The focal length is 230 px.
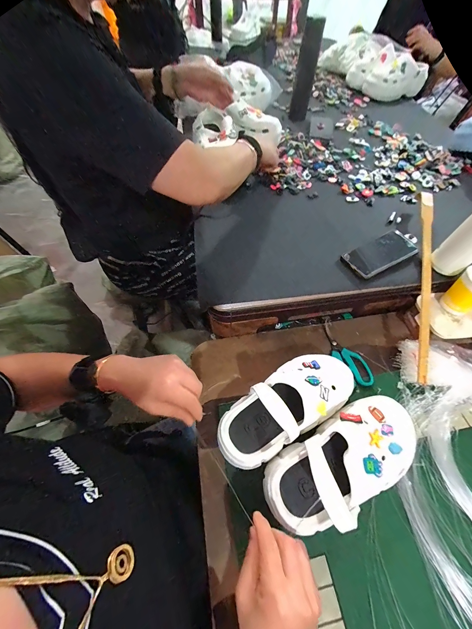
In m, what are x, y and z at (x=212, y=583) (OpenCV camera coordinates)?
(-0.032, 0.373, 0.311)

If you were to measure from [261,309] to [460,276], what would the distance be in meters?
0.407

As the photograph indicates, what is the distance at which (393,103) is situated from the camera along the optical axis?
1.032m

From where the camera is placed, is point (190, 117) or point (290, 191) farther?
point (190, 117)

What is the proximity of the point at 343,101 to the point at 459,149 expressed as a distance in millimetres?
495

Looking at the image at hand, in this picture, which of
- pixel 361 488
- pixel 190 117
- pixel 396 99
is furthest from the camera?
pixel 396 99

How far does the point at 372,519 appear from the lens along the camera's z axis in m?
0.346

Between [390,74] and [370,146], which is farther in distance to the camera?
[390,74]

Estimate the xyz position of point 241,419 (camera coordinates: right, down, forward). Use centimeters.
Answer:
(0.8, 16.9, 36.7)

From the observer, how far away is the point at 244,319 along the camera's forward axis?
47.5 centimetres

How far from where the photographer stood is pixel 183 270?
0.732m

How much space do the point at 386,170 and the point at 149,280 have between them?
0.771 meters

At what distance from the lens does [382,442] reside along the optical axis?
0.331m

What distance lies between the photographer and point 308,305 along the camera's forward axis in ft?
1.565

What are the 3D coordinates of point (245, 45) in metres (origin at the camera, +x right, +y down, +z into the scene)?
(0.044, -1.307, 1.177)

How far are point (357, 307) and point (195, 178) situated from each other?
0.423 metres

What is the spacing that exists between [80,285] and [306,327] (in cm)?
128.8

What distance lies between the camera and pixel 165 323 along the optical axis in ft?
2.904

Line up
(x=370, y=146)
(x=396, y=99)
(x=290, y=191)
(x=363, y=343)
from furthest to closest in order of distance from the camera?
1. (x=396, y=99)
2. (x=370, y=146)
3. (x=290, y=191)
4. (x=363, y=343)

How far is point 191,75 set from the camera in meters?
0.641

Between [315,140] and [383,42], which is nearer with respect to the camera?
[315,140]

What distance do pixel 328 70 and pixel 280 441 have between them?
1612 mm

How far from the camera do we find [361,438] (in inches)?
12.82
